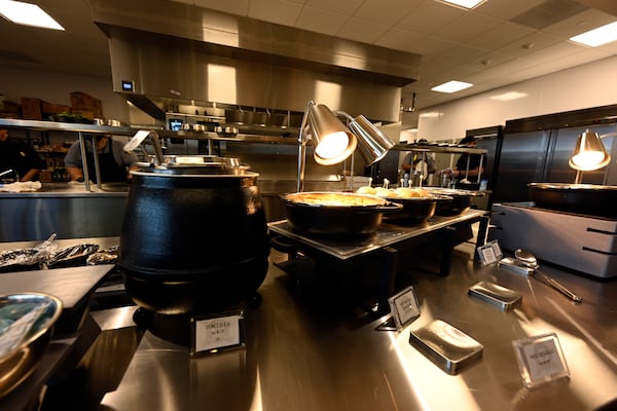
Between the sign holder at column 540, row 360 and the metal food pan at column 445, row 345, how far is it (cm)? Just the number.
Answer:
17.9
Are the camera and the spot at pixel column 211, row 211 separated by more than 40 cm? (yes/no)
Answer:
yes
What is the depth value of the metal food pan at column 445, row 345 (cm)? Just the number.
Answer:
65.5
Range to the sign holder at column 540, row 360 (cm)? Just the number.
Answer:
61.0
